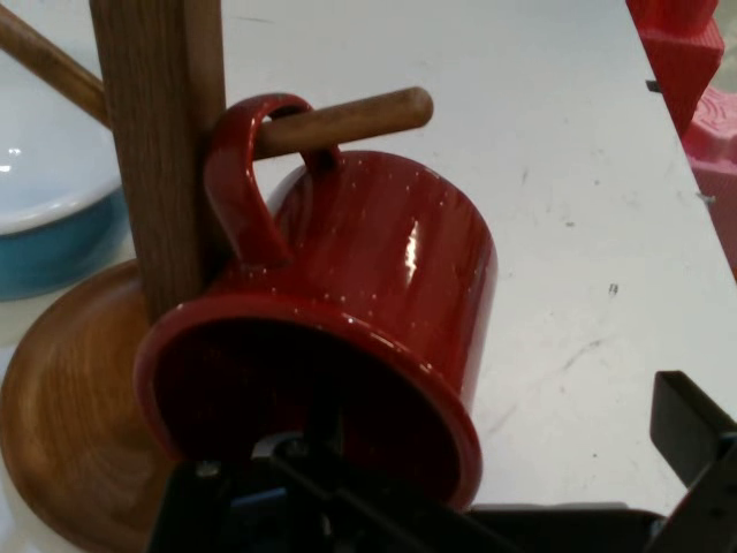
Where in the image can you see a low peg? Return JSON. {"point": [357, 114]}
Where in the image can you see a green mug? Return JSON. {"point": null}
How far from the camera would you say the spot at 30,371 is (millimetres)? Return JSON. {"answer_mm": 279}
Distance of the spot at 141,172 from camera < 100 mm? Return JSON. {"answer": false}
